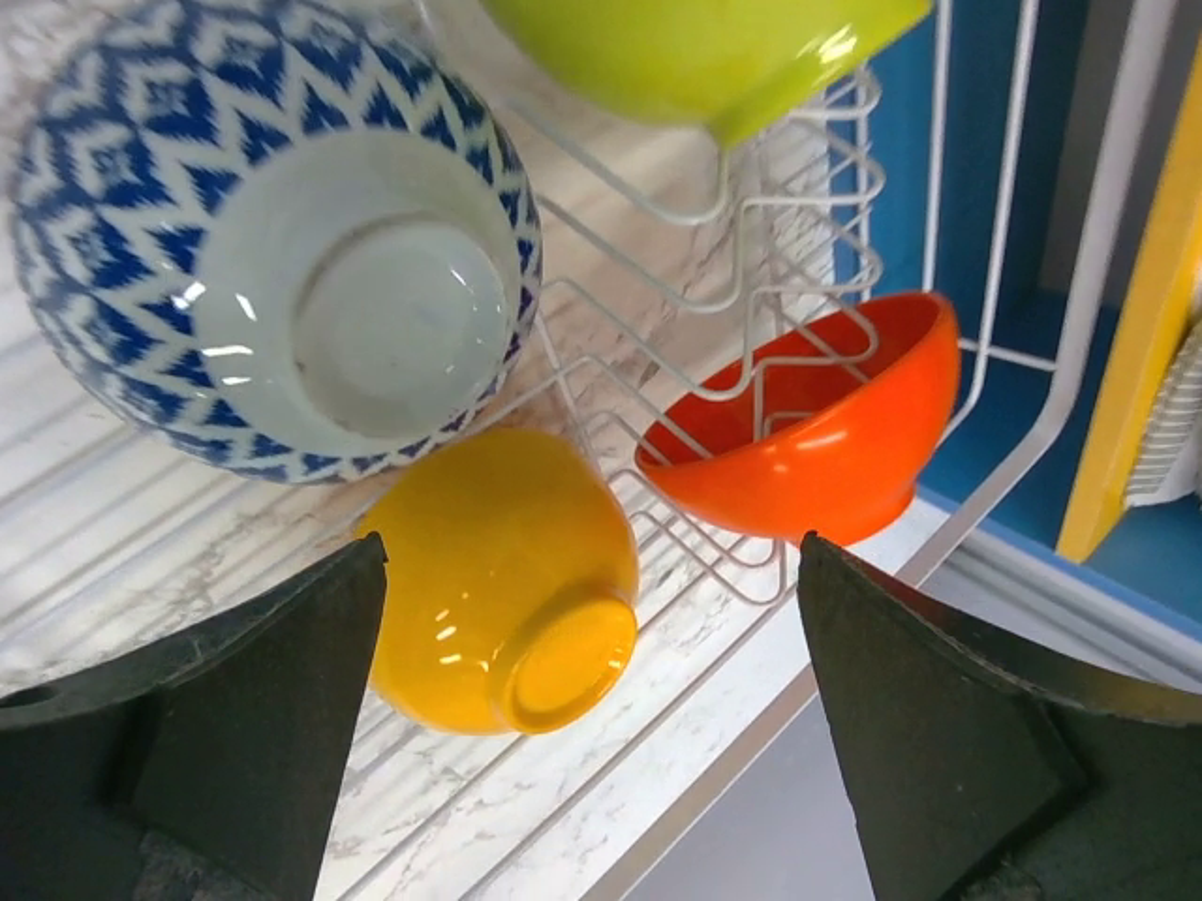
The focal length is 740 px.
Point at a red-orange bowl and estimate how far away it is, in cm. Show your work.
Location: (832, 473)
Edge pixels: (690, 512), (959, 370)
Size in the image = sqrt((959 - 690)^2 + (512 - 370)^2) = 304 px
Actual size ≈ 9.0 cm
Distance from the camera = focal length * actual size / size in the image = 740 * 9.0 / 304 = 21.9 cm
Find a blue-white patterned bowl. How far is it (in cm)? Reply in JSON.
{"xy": [277, 220], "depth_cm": 12.3}
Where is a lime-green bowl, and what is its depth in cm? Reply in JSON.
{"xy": [724, 66], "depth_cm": 14.5}
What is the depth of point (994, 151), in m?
0.391
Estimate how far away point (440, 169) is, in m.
0.141
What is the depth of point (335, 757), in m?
0.120
